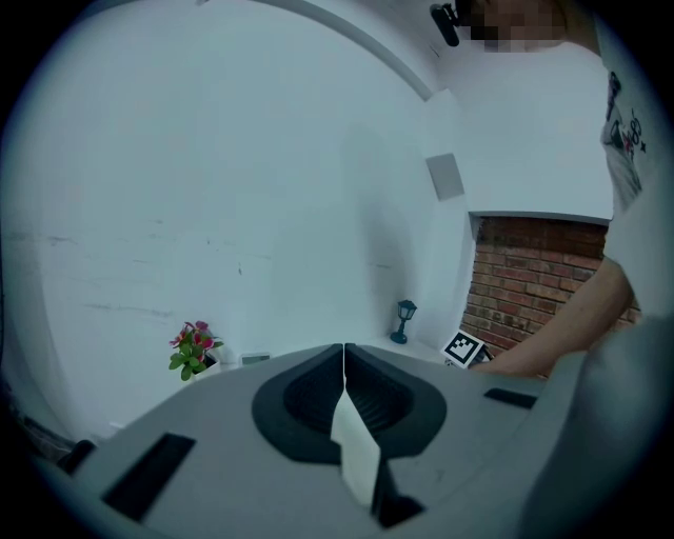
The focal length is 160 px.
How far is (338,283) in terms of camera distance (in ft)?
1.636

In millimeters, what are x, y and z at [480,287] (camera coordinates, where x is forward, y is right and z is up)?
(714, 793, -110)

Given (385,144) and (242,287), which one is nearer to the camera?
(242,287)

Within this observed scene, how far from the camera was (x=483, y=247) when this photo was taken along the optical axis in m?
0.712

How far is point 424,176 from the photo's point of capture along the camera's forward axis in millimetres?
674

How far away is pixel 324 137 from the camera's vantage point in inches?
15.59

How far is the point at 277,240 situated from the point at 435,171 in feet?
2.714

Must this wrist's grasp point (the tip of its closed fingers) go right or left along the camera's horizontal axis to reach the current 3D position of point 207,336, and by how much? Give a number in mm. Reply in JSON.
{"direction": "left", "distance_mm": 280}

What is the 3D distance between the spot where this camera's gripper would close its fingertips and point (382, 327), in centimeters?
60.1

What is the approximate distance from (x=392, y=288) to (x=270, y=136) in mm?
668

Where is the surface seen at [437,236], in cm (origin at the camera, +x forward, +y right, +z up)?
(76.7, 52.9, 17.4)

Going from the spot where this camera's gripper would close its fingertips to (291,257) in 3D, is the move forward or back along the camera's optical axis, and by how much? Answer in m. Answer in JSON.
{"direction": "forward", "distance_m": 0.299}

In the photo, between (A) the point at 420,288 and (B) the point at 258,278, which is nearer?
(B) the point at 258,278

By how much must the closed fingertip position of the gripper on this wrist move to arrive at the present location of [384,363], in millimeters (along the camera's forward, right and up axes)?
(-31, 17, 0)

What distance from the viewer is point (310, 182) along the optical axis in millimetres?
402

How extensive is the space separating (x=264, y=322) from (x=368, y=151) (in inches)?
25.42

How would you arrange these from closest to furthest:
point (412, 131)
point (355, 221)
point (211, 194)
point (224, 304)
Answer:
1. point (211, 194)
2. point (224, 304)
3. point (355, 221)
4. point (412, 131)

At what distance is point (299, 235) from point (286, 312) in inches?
8.49

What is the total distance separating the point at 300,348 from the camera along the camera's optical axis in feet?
1.500

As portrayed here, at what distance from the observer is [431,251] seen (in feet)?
2.536

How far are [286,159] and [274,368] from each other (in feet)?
1.496

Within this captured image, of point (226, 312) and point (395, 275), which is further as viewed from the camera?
point (395, 275)

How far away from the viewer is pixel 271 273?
1.269ft

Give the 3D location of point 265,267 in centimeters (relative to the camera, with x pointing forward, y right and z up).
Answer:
(37.8, -18.5, 0.1)

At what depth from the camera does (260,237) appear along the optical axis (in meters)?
0.361

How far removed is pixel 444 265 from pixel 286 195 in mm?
783

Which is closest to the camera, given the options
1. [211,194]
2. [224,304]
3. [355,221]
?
[211,194]
